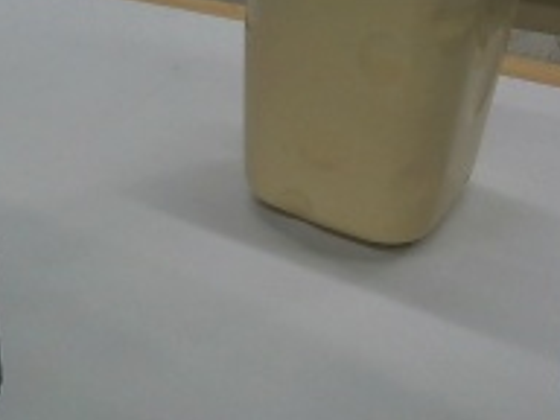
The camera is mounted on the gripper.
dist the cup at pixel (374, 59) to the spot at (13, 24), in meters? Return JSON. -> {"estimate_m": 0.353}
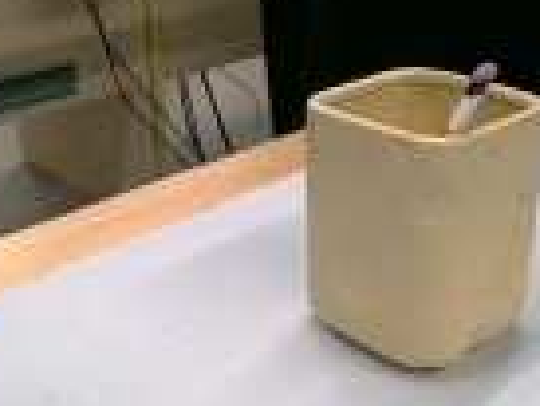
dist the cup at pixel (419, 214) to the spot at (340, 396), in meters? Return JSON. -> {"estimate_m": 0.085}
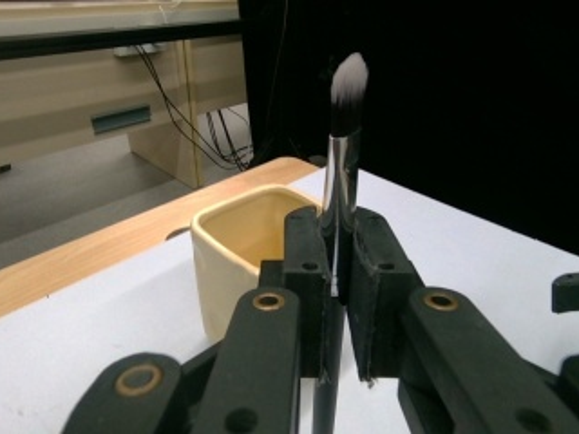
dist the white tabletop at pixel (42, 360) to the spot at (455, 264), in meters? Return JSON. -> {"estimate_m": 0.358}
